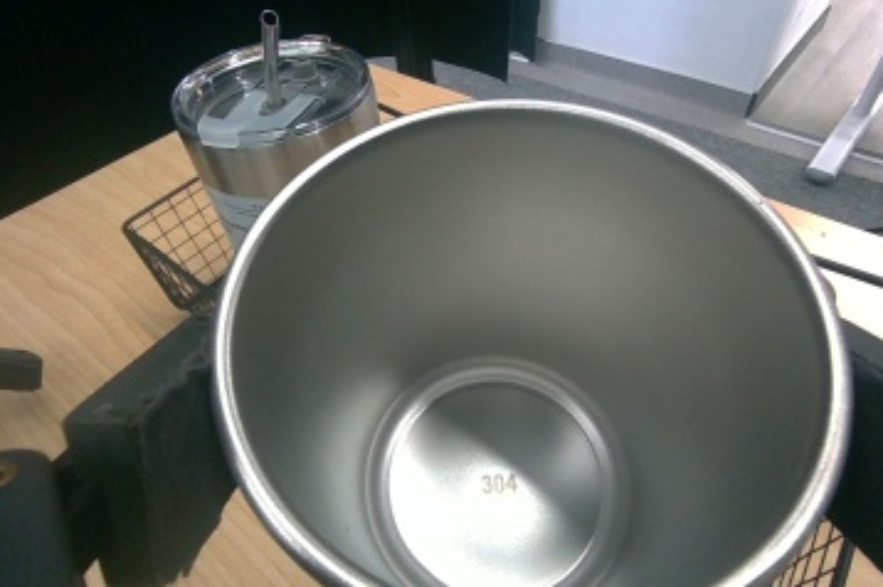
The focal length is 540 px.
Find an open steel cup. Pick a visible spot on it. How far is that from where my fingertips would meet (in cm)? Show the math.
Where the fingertips would meet: pixel (502, 321), depth ≈ 11.2 cm
Open steel cup: pixel (529, 353), depth ≈ 11.7 cm
Ahead = object depth - fingertip depth = 11.7 - 11.2 = 0.5 cm
Right of the fingertips ≈ 0.6 cm
Down from the fingertips ≈ 0.7 cm
Total distance = √(ahead² + right² + down²) = √(0.5² + 0.6² + 0.7²) = 1.0 cm
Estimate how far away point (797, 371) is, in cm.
7.2
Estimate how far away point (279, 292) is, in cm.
8.0
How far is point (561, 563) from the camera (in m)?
0.10
